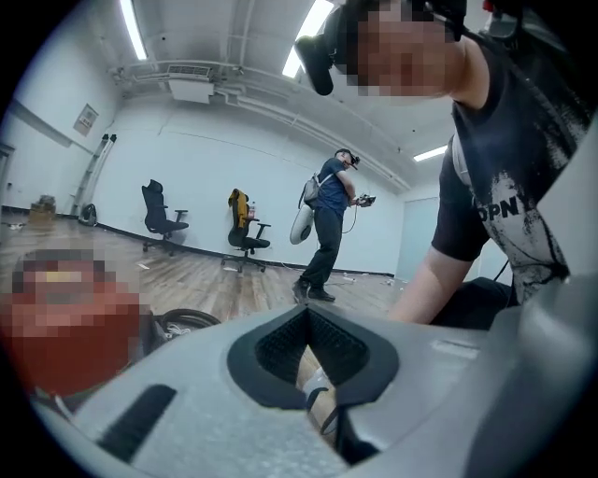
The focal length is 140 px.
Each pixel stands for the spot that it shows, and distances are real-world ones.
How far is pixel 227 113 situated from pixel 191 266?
3076mm

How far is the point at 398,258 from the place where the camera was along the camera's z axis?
3.693 metres

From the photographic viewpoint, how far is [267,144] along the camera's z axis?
2559 millimetres

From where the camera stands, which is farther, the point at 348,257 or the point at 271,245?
the point at 348,257

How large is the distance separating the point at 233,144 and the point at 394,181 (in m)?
4.142

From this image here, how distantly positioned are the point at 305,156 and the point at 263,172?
102.6 cm

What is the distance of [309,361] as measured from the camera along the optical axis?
1.784ft

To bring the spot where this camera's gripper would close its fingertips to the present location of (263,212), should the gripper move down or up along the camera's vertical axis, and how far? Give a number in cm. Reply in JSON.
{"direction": "up", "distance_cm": 49.8}

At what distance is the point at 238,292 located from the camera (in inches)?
45.48

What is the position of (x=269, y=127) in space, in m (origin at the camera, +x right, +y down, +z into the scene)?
(-0.726, -2.348, 2.556)

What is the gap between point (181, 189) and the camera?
199.7cm

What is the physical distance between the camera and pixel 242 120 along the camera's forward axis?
7.652ft

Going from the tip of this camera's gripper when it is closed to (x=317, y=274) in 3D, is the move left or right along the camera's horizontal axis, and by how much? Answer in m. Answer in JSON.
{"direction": "right", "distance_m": 0.138}

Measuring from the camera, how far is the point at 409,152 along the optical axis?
10.245 ft

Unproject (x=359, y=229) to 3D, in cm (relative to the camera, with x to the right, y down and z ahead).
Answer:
(141.8, -17.3, 342.8)

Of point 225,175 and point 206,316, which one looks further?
point 225,175

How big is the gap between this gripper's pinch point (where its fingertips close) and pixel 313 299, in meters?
1.398

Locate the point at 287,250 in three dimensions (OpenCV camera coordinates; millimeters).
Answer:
(-316, 292, 2771)

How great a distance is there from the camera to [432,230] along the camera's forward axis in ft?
9.523

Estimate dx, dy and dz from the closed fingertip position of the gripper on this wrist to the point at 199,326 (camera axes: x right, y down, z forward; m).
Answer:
(-0.538, 0.409, 0.441)

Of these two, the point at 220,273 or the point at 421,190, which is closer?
the point at 220,273

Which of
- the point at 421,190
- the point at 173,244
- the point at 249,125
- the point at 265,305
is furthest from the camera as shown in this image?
the point at 421,190

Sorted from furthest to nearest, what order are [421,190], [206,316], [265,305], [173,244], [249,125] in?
[421,190], [249,125], [173,244], [265,305], [206,316]

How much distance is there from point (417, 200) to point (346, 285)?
136.22 inches

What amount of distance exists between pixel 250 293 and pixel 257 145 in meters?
2.731

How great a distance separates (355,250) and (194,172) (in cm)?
386.2

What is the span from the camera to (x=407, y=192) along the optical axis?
3.700 metres
